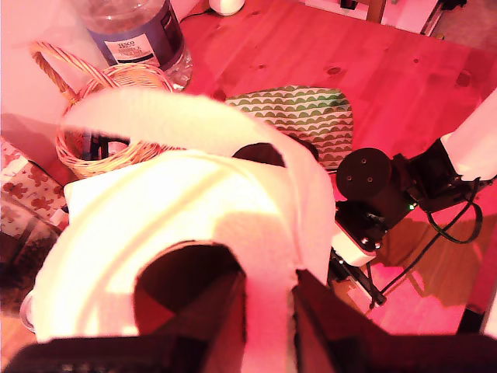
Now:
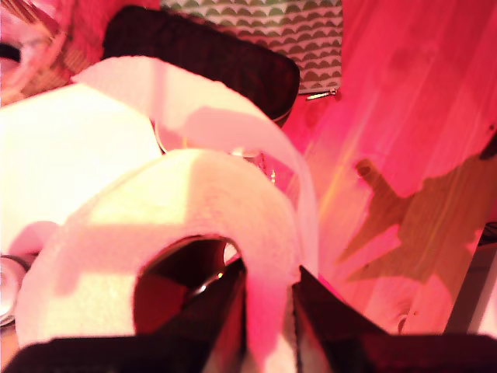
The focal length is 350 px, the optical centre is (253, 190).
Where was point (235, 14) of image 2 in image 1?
[275, 116]
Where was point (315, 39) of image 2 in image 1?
[332, 132]
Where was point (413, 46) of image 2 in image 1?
[409, 138]
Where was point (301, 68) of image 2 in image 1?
[321, 152]
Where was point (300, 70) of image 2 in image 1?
[321, 153]
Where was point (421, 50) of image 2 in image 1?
[415, 140]
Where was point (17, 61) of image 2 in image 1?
[126, 143]
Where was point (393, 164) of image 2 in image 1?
hidden
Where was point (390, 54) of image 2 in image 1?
[390, 144]
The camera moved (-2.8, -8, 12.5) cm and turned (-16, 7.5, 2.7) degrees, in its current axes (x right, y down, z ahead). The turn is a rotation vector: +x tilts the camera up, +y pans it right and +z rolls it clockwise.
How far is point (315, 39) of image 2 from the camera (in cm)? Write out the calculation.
Same point in image 1: (332, 132)
Lens distortion: small
With the camera's turn undone = (332, 132) rotated by (16, -7.5, -2.7) degrees = (284, 23)
Parallax in x = 284 − 315 = -31 px
Pixels from centre = 284 − 253 = 31 px
Depth = (focal length × move right − pixels from centre × move ahead) / parallax = (350 × (-2.8) − 31 × 12.5) / (-31) = (-980 − 387.5) / (-31) = -1367.5 / (-31) = 44.1 cm
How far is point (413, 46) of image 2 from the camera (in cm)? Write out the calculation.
Same point in image 1: (409, 138)
Lens distortion: small
With the camera's turn undone = (409, 138) rotated by (16, -7.5, -2.7) degrees = (362, 29)
Parallax in x = 362 − 413 = -51 px
Pixels from centre = 362 − 253 = 109 px
Depth = (focal length × move right − pixels from centre × move ahead) / parallax = (350 × (-2.8) − 109 × 12.5) / (-51) = (-980 − 1362.5) / (-51) = -2342.5 / (-51) = 45.9 cm
